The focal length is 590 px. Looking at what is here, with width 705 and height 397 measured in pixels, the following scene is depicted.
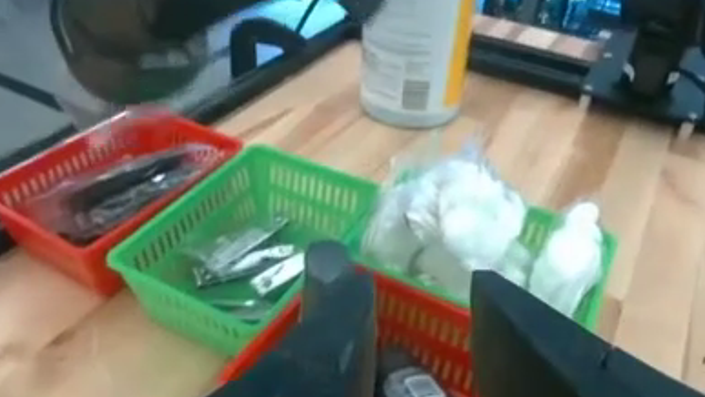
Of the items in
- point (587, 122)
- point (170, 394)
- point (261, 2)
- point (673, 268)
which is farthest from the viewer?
point (587, 122)

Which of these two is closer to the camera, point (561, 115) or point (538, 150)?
point (538, 150)

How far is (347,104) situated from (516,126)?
0.179 metres

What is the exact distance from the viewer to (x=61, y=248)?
0.370m

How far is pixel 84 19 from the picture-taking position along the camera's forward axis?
0.999 feet

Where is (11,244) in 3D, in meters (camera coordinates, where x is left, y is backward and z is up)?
(0.246, -0.435, -0.034)

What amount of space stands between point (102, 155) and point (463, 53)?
0.337 metres

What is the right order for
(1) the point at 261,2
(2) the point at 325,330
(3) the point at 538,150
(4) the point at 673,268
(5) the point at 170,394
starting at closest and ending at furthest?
(2) the point at 325,330
(1) the point at 261,2
(5) the point at 170,394
(4) the point at 673,268
(3) the point at 538,150

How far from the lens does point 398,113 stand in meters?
0.586

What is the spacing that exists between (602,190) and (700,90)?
8.24 inches

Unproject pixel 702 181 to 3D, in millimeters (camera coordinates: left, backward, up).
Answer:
(-327, -534, 16)

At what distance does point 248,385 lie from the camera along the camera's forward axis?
0.064 metres

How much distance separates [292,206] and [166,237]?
0.103 metres

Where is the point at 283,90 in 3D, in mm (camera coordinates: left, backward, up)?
(75, -650, 119)

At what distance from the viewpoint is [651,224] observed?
1.584 ft

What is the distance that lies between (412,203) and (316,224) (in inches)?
5.14

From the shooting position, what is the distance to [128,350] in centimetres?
37.0

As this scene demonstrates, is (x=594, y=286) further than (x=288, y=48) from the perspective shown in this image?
No

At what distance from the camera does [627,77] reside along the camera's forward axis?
63.8cm

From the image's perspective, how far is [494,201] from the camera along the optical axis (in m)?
0.351

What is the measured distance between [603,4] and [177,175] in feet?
9.034

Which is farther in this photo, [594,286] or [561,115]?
[561,115]

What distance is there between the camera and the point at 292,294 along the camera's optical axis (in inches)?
13.14
